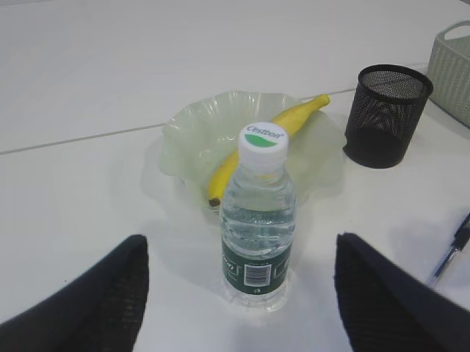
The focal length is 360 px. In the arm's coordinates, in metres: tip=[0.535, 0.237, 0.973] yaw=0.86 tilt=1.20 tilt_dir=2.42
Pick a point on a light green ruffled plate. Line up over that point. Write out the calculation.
Light green ruffled plate: pixel (183, 132)
Going straight down, the gripper lands: below the picture
Offset right in the picture: about -0.064 m
Offset up in the picture: about 0.288 m
Picture right, in the arm's axes = (cos(yaw), sin(yaw)) = (cos(0.86), sin(0.86)) = (0.652, 0.758)
Picture up, in the arm's axes = (-sin(yaw), cos(yaw)) = (-0.758, 0.652)
Move = offset right * picture right + offset up * picture up = -0.064 * (0.652, 0.758) + 0.288 * (-0.758, 0.652) = (-0.260, 0.139) m
Target = tip + move = (0.535, 0.237) + (-0.260, 0.139) = (0.275, 0.376) m
Distance to move = sqrt((-0.260)^2 + 0.139^2) = 0.295 m
Lined up to begin with (within 0.02 m)? 0.295 >= 0.02, so no
